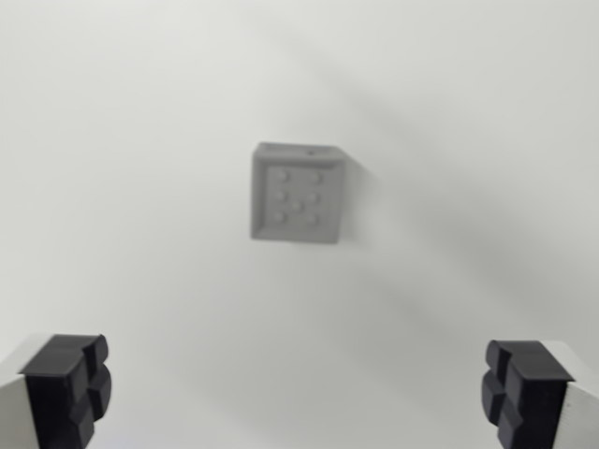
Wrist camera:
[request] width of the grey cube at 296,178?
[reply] roughly 2.1 inches
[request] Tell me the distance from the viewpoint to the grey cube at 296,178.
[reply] roughly 11.0 inches
